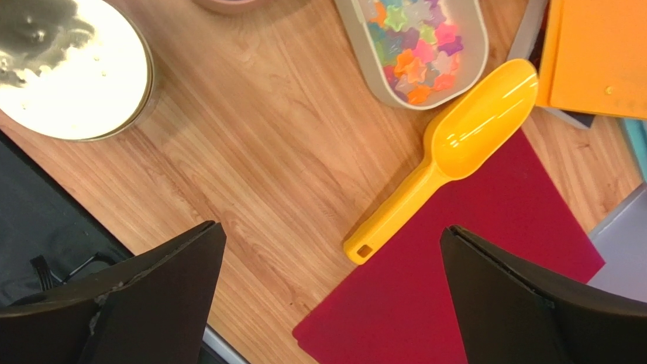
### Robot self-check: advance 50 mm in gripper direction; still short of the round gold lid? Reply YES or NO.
YES

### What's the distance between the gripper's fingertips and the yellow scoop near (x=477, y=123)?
About 235 mm

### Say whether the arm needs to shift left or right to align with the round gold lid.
Left

